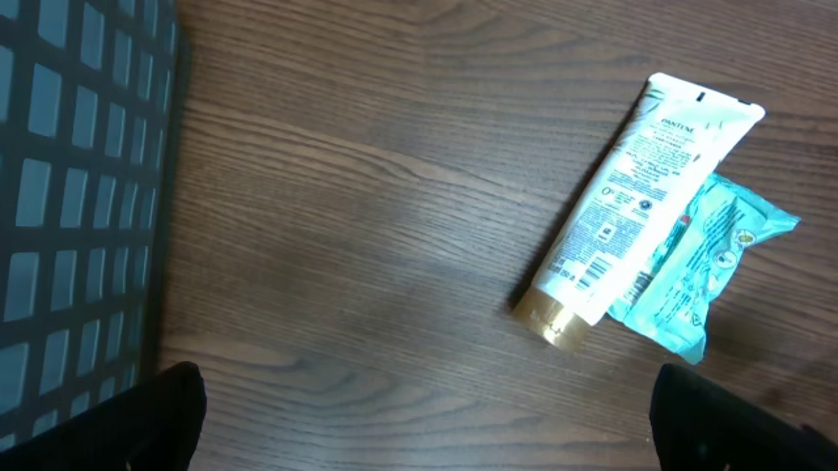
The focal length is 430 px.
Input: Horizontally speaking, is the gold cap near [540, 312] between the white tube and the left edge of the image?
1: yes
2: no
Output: 1
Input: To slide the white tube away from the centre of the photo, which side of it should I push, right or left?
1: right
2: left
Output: 2
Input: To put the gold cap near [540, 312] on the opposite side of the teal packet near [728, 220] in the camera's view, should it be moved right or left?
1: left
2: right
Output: 2
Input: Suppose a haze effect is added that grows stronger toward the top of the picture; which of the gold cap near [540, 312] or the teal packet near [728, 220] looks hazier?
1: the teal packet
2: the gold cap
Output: 1
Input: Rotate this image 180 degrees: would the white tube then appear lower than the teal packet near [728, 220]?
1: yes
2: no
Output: 1
